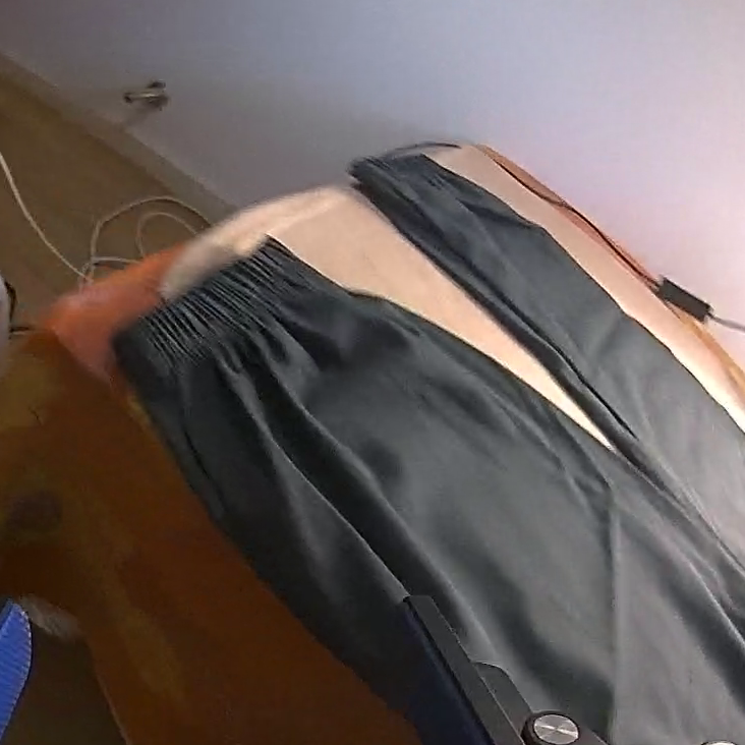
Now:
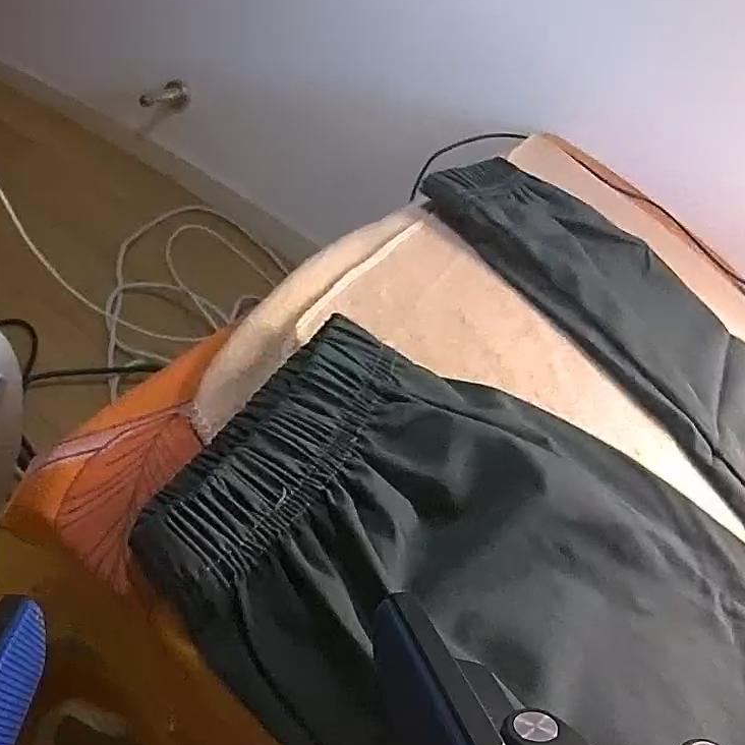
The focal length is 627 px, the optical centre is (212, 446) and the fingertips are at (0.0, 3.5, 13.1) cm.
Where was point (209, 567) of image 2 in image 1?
[164, 359]
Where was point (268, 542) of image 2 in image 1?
[204, 352]
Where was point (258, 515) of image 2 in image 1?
[200, 336]
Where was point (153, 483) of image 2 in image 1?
[130, 318]
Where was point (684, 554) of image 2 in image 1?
[536, 431]
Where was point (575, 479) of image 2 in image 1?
[438, 357]
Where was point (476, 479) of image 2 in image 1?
[358, 342]
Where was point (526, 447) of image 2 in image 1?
[400, 330]
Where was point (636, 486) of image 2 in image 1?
[495, 378]
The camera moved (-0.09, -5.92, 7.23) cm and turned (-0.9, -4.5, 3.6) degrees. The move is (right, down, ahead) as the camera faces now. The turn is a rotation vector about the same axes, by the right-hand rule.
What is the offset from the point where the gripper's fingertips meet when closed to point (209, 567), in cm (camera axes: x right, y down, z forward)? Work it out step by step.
In image 1: (164, 359)
Lens distortion: small
With the camera's turn undone = (164, 359) rotated by (0.9, 4.5, -3.6) degrees = (208, 351)
Disparity in y = 351 - 567 = -216 px
Pixels from centre = 351 - 446 = -95 px
Depth = (focal length * move down - pixels from centre * move ahead) / disparity = (627 * (-5.92) - (-95) * 7.23) / (-216) = (-3711.84 - (-686.85)) / (-216) = -3024.99 / (-216) = 14.0 cm
Right of the camera = (x - centre x) * depth / focal length = (209 - 212) * 14.0 / 627 = -0.1 cm
Down from the camera = (y - centre y) * depth / focal length = (567 - 446) * 14.0 / 627 = 2.7 cm
From the fingertips = (right, down, depth) - fingertips = (-0.1, 2.7, 14.0) - (0.0, 3.5, 13.1) = (-0.1, -0.8, 0.9) cm
Between the fingers? maybe
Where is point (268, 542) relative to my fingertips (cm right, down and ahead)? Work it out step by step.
In image 1: (204, 352)
Lens distortion: small
With the camera's turn undone = (204, 352) rotated by (0.9, 4.5, -3.6) degrees = (247, 341)
Disparity in y = 341 - 542 = -201 px
Pixels from centre = 341 - 446 = -105 px
Depth = (focal length * move down - pixels from centre * move ahead) / disparity = (627 * (-5.92) - (-105) * 7.23) / (-201) = (-3711.84 - (-759.15)) / (-201) = -2952.69 / (-201) = 14.7 cm
Right of the camera = (x - centre x) * depth / focal length = (268 - 212) * 14.7 / 627 = 1.3 cm
Down from the camera = (y - centre y) * depth / focal length = (542 - 446) * 14.7 / 627 = 2.3 cm
From the fingertips = (right, down, depth) - fingertips = (1.3, 2.3, 14.7) - (0.0, 3.5, 13.1) = (1.3, -1.2, 1.6) cm
Between the fingers? no
